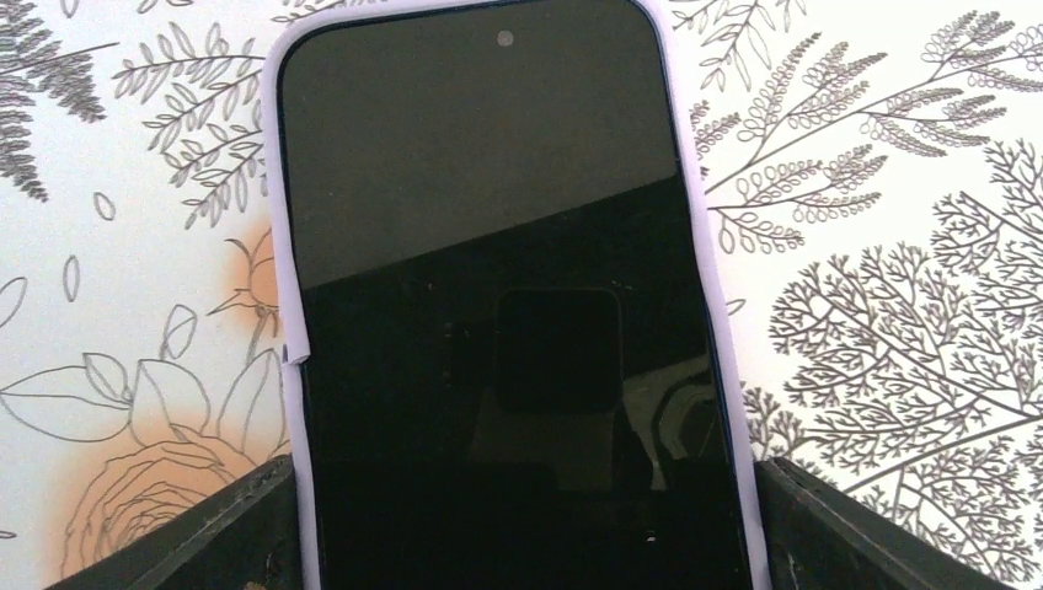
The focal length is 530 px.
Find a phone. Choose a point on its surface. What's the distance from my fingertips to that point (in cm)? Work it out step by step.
Where the fingertips would meet: pixel (534, 485), depth: about 9.5 cm
Phone: pixel (523, 455), depth: about 9.1 cm
Forward = object depth - fingertip depth = 9.1 - 9.5 = -0.4 cm
Right of the fingertips: about -0.2 cm
Down from the fingertips: about -0.7 cm
Total distance = sqrt(forward^2 + right^2 + down^2) = sqrt((-0.4)^2 + (-0.2)^2 + (-0.7)^2) = 0.8 cm
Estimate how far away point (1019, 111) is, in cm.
10.6
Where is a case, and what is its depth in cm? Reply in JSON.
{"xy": [683, 89], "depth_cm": 10.5}
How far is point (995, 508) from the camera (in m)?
0.098
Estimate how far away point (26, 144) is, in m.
0.106
